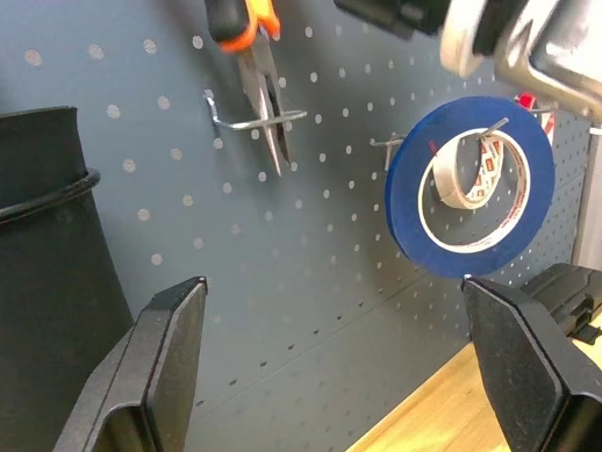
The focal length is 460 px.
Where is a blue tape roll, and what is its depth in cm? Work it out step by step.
Location: (468, 113)
Edges: (424, 267), (517, 105)
Span in pixels = √((517 − 424)² + (267 − 105)²) = 187 px
Actual span ≈ 13.0 cm
Distance from the camera = focal length × actual span / span in pixels = 460 × 13.0 / 187 = 32.0 cm
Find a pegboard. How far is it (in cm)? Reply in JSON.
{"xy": [274, 255], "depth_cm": 28.1}
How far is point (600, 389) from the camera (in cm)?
7.9
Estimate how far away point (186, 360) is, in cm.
10.4
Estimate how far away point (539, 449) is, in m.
0.09
